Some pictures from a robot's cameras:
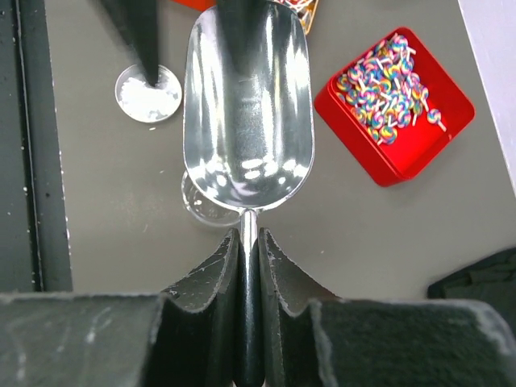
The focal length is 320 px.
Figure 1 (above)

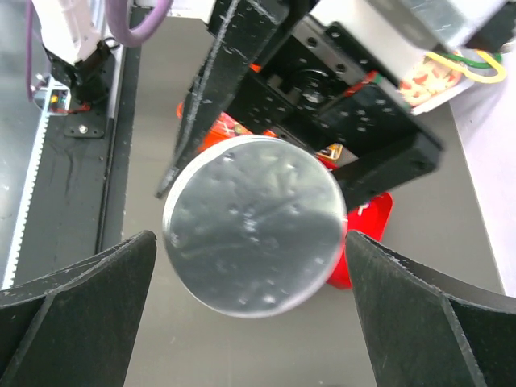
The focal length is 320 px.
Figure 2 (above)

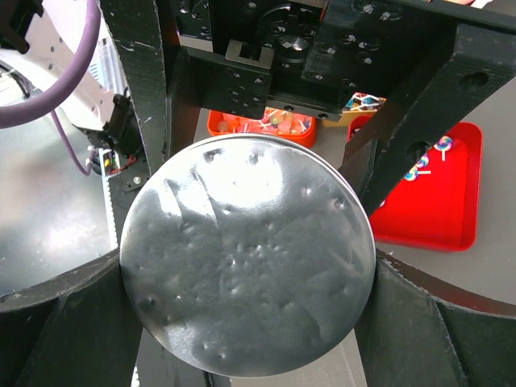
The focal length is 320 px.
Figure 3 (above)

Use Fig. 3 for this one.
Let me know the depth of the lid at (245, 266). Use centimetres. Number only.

10.2

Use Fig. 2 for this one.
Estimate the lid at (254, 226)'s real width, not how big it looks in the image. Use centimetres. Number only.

8.3

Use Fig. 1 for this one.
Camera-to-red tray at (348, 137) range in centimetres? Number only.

47.0

